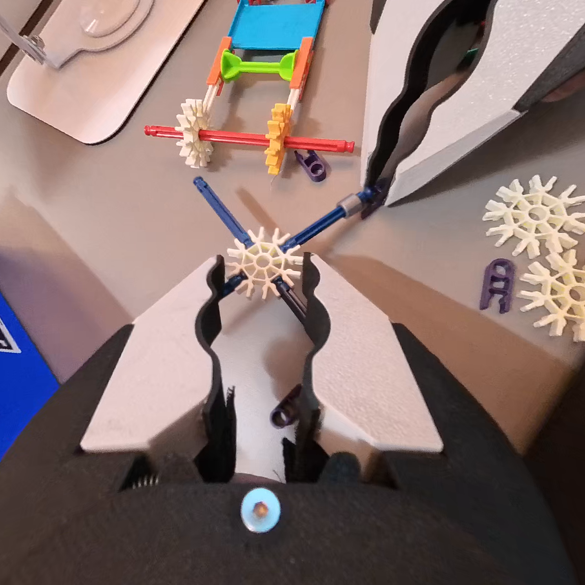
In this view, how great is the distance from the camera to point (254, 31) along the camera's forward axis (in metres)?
0.209

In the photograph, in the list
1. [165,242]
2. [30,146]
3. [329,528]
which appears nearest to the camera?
[329,528]

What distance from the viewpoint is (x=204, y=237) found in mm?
193

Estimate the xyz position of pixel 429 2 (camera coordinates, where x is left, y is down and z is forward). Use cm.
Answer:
(-4.6, -9.9, 11.3)

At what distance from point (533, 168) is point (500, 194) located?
20 millimetres

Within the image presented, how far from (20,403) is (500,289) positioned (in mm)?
241

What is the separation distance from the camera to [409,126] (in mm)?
180

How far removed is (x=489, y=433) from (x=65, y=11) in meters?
0.442

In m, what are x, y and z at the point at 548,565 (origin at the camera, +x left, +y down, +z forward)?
(-0.037, 0.040, 0.051)

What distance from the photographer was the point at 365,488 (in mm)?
53

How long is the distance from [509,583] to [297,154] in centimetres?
18.5

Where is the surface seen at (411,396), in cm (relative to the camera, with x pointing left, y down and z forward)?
(-2.6, 2.4, 7.5)

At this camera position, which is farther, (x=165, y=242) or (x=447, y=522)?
(x=165, y=242)

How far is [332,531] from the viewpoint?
0.048 meters

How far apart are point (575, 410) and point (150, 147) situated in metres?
0.271

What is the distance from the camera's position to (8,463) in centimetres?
5.4

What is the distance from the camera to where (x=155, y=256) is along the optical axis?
19.8 cm

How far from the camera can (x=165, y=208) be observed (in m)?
0.205

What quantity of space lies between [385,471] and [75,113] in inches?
12.74

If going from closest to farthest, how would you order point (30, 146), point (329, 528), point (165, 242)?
point (329, 528), point (165, 242), point (30, 146)

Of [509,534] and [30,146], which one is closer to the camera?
[509,534]

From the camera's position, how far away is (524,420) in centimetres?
13.9

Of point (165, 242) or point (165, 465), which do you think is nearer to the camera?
point (165, 465)
